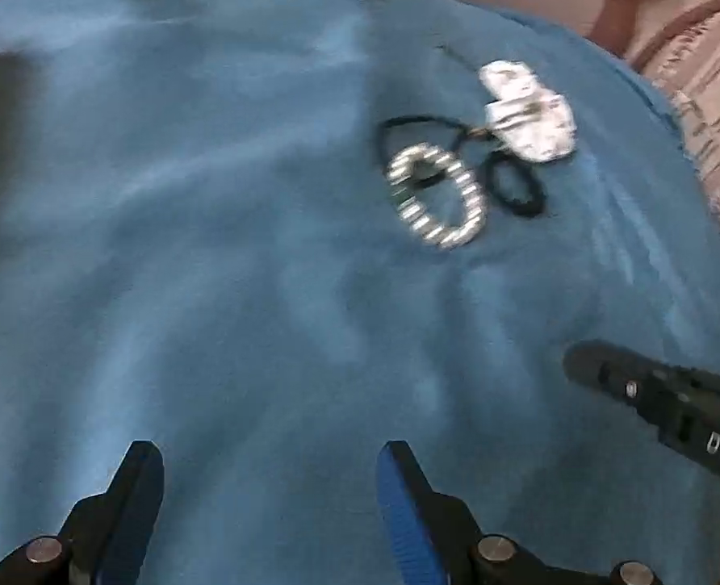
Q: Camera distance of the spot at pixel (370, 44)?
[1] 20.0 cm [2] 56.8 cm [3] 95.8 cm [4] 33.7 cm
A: [4]
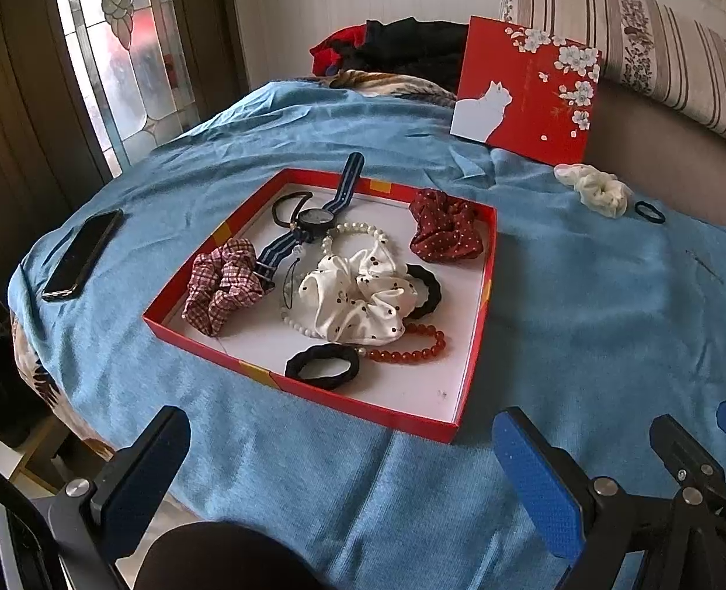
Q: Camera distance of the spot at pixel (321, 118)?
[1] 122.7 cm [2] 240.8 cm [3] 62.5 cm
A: [3]
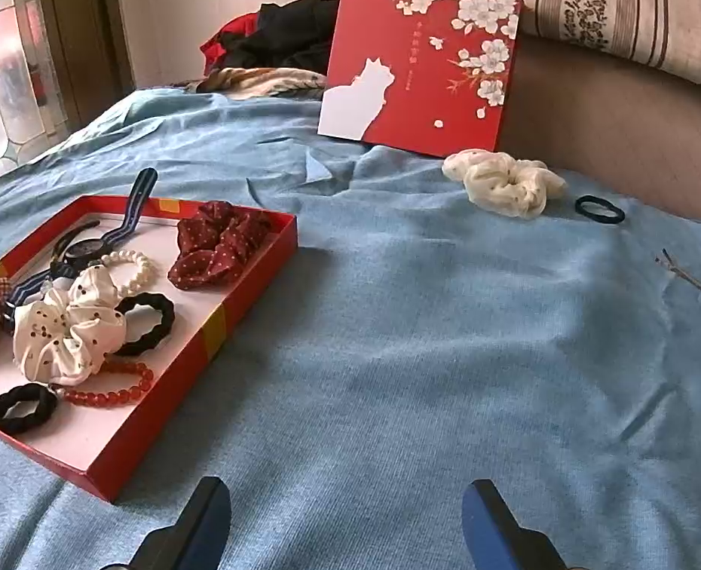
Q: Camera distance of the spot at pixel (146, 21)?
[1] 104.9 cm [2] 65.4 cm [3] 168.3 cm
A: [1]
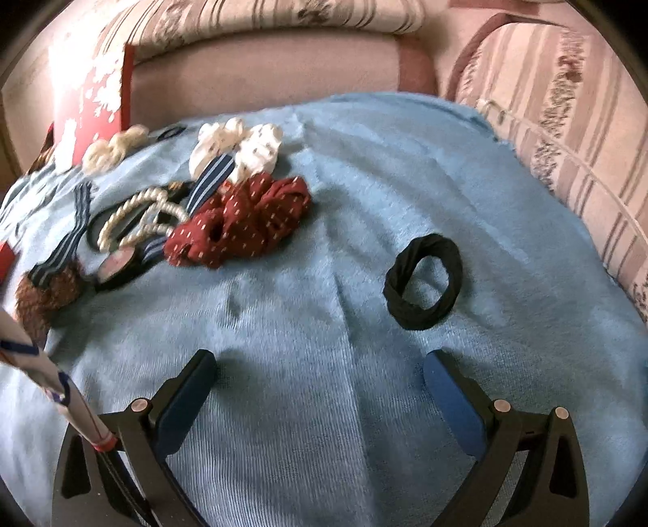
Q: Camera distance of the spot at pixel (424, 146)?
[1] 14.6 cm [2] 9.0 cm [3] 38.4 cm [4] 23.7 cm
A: [4]
